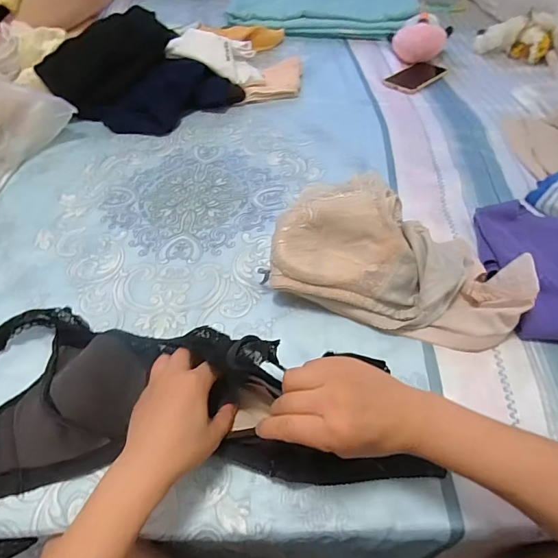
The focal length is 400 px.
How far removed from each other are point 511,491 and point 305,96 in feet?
2.43

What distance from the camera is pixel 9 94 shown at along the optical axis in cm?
63.2

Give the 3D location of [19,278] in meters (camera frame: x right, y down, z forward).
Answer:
(-0.341, -0.001, 0.510)

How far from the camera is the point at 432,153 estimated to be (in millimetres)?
695

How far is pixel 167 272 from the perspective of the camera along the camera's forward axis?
522 millimetres

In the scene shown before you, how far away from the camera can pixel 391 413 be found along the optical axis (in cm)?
31.1

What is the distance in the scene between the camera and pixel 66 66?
0.74 m

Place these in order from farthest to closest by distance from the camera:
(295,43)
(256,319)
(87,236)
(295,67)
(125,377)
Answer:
(295,43) > (295,67) > (87,236) > (256,319) > (125,377)

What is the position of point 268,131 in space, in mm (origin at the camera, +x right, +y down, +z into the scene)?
(-20, -271, 726)

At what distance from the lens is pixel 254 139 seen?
71.0cm

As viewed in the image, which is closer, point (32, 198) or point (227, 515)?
point (227, 515)

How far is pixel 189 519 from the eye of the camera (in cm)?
36.2

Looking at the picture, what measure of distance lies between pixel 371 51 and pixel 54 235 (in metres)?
0.84

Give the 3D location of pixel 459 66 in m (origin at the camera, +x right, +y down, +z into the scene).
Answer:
(0.418, -0.493, 0.927)

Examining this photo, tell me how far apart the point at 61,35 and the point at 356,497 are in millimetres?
986

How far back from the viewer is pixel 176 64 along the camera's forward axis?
2.505 feet

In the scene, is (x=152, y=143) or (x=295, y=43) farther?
(x=295, y=43)

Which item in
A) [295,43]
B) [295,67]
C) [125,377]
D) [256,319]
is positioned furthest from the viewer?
[295,43]

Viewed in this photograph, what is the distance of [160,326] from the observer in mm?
472

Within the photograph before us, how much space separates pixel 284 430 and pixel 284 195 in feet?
1.32

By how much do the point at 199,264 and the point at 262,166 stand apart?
0.764 ft

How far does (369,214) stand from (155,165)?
394 millimetres

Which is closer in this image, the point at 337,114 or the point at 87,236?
the point at 87,236
